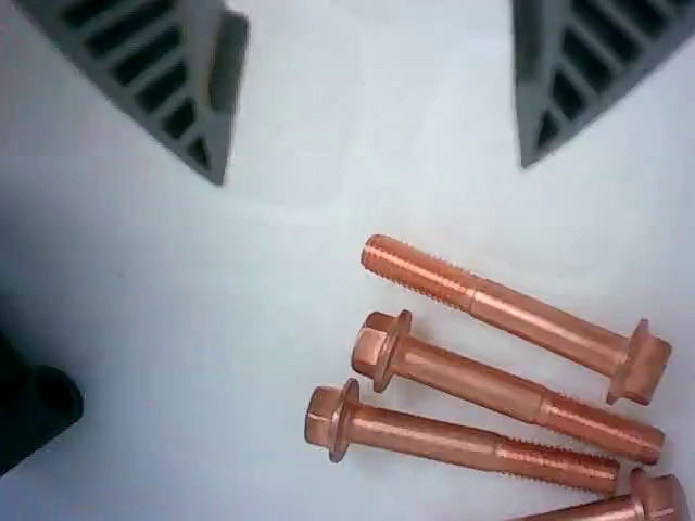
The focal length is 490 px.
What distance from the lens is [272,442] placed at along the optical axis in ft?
0.69

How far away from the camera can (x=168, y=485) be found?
206mm

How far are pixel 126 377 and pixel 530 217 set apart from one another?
0.614 ft

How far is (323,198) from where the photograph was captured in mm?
213

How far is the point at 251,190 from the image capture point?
0.21 m

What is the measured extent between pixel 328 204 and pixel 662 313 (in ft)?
0.53

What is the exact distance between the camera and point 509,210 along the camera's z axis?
0.22 m

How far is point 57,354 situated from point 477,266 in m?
0.18

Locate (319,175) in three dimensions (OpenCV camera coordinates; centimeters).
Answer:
(-1.2, -3.7, 21.2)

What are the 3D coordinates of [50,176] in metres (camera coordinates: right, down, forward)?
(-0.122, -0.035, 0.203)

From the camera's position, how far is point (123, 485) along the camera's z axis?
20.5 centimetres

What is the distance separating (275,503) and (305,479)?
16 mm

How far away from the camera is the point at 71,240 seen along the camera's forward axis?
0.20 metres

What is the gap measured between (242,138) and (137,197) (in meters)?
0.05

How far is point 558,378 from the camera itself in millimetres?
220

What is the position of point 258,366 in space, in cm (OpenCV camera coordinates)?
(-3.8, 4.5, 21.0)

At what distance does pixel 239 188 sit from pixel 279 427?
4.07 inches

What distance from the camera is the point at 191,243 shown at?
20.8 centimetres
